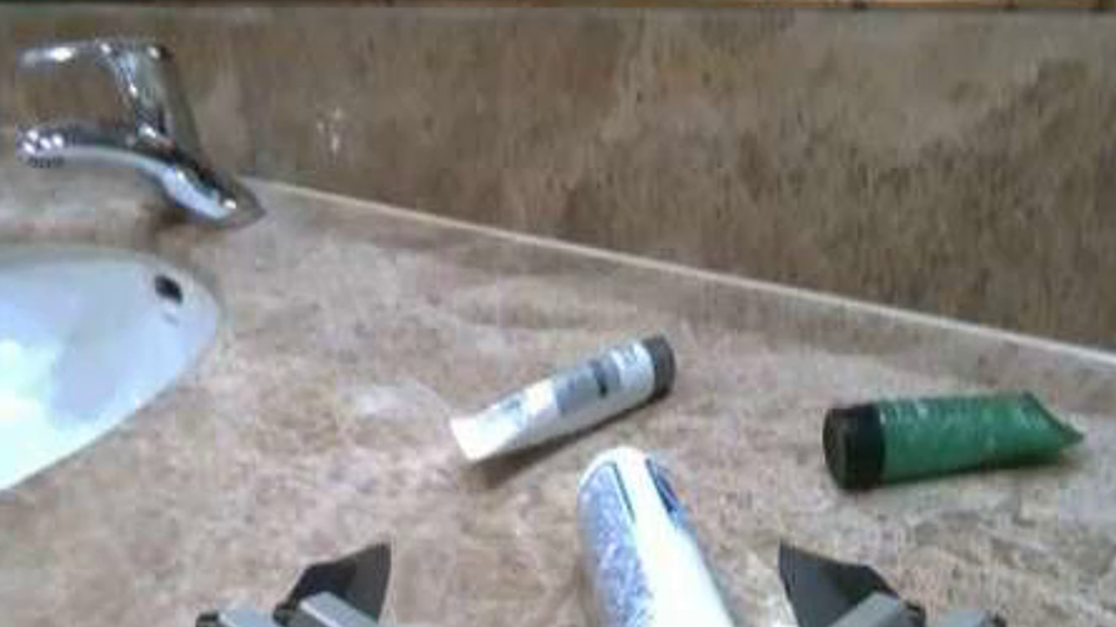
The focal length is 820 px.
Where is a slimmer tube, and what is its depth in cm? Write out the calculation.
Location: (560, 397)
Edges: (463, 451), (673, 355)
Span in the image = sqrt((673 - 463)^2 + (451 - 355)^2) = 231 px
Physical span: about 11.2 cm
Distance from the camera = focal length * physical span / span in the image = 820 * 11.2 / 231 = 39.8 cm
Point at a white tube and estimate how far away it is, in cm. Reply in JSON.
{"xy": [643, 560], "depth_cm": 26.4}
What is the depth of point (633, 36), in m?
0.51
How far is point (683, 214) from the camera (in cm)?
51.7
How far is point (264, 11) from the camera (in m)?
0.73
